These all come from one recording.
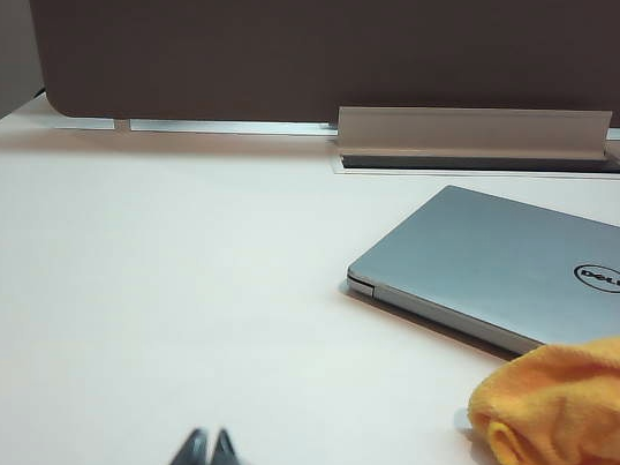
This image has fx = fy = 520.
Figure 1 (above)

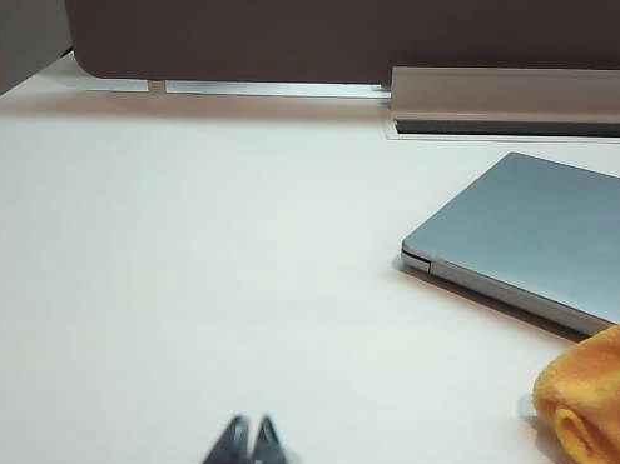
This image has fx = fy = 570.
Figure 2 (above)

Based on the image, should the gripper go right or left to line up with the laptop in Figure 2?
Right
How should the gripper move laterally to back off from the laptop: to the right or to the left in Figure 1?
Left
